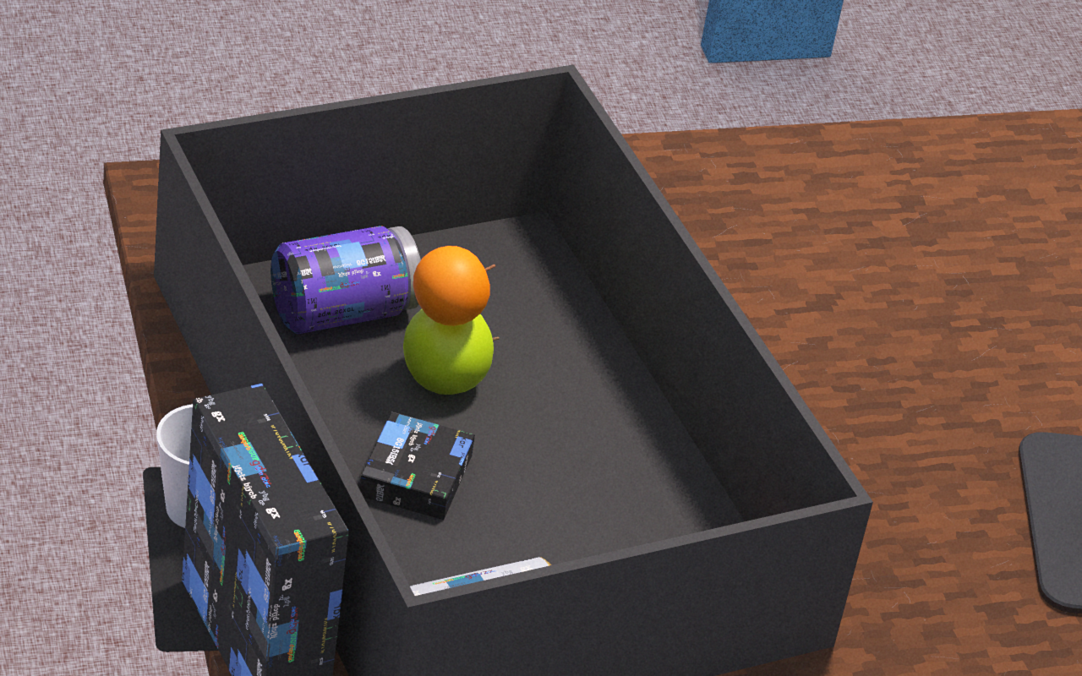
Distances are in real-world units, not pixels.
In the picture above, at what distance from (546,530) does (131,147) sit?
6.392ft

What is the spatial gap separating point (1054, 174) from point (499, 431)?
2.369ft

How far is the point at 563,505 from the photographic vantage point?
8.566ft

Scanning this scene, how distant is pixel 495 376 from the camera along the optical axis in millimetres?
2725

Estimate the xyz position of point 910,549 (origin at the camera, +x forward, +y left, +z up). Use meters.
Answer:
(2.626, -0.321, -0.184)

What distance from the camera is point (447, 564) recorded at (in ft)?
8.34

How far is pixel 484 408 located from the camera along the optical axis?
2.69 meters

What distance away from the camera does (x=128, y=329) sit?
161.08 inches

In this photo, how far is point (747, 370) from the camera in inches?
100.95

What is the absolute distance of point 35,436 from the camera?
3.92 metres

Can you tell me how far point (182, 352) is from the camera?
2703mm

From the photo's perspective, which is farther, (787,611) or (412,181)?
(412,181)

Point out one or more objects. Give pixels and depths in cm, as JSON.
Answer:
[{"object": "jar", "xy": [344, 278], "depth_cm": 269.4}]

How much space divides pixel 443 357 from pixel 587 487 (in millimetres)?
170

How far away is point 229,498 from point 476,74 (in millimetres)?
2356

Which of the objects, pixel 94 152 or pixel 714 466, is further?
pixel 94 152

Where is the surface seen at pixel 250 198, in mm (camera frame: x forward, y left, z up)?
(2747, 263, 127)

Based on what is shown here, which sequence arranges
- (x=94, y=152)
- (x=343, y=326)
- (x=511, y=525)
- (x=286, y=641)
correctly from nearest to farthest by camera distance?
(x=286, y=641) → (x=511, y=525) → (x=343, y=326) → (x=94, y=152)
